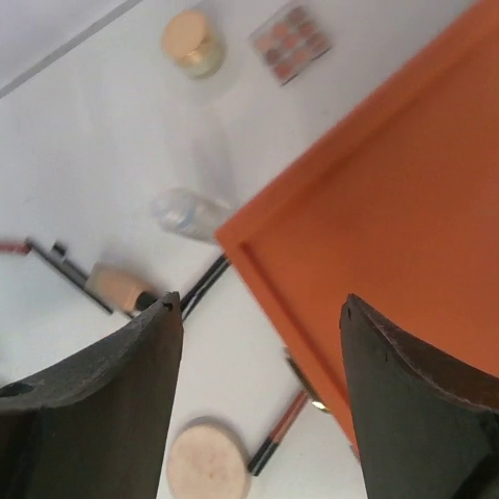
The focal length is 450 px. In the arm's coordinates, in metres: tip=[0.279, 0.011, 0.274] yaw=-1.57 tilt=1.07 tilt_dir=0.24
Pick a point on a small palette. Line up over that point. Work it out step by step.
Small palette: pixel (290, 41)
Going straight down, the gripper lands at: (308, 302)
Offset right in the picture ≈ -0.087 m
Offset up in the picture ≈ 0.273 m
Picture right, in the arm's axes = (cos(yaw), sin(yaw)) = (cos(-1.57), sin(-1.57)) = (0.001, -1.000)
Picture up, in the arm's axes = (-sin(yaw), cos(yaw)) = (1.000, 0.001)
Move = offset right · picture right + offset up · picture up = -0.087 · (0.001, -1.000) + 0.273 · (1.000, 0.001) = (0.273, 0.087) m
New position = tip + move = (0.279, 0.011) + (0.273, 0.087) = (0.552, 0.098) m
Length of the move = √(0.273² + 0.087²) = 0.287 m
Already lined up (within 0.02 m)? 0.287 ≥ 0.02, so no
